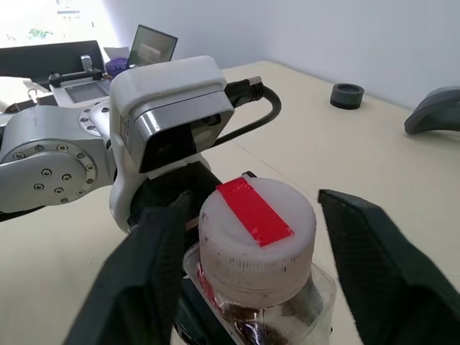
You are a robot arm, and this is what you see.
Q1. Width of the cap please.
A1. about 3.6 cm

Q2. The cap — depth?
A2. about 8.5 cm

